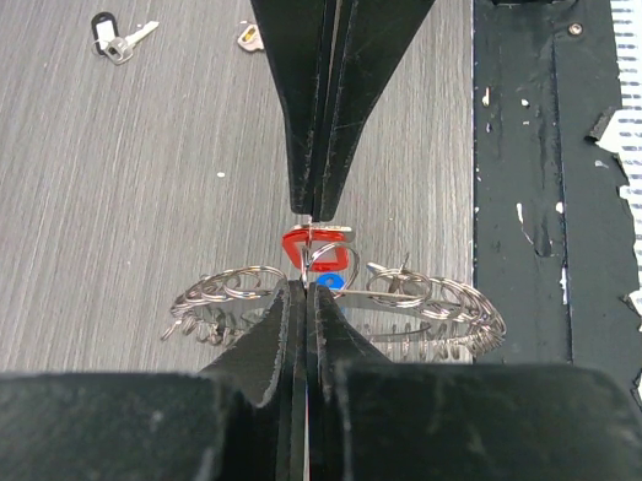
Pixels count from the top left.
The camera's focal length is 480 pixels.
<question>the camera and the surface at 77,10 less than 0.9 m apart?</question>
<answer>Yes</answer>
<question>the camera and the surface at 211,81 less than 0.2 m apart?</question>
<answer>No</answer>
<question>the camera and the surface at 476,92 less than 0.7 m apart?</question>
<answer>Yes</answer>
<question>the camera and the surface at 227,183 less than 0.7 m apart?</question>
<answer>Yes</answer>
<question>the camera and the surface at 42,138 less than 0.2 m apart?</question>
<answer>No</answer>
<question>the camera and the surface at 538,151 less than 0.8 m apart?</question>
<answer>Yes</answer>
